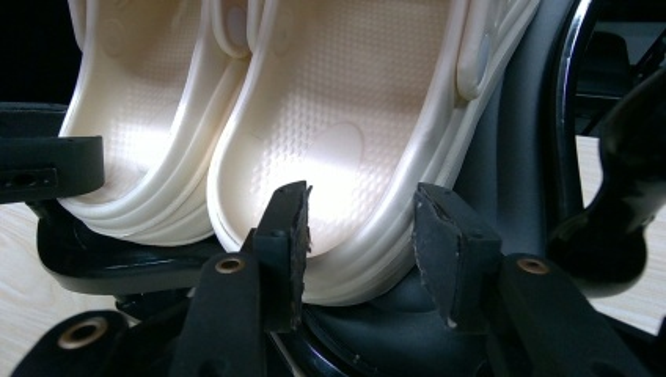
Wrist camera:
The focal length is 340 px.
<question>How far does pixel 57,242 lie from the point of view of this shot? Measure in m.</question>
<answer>0.187 meters.</answer>
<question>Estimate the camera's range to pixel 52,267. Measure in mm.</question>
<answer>177 millimeters.</answer>
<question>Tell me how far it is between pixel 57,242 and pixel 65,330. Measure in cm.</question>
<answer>17.1 centimeters.</answer>
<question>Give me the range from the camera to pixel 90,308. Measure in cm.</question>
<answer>27.6 centimeters.</answer>
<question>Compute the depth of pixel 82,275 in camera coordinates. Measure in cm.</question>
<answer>17.0 centimeters.</answer>
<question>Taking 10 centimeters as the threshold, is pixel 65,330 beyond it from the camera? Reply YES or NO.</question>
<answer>NO.</answer>
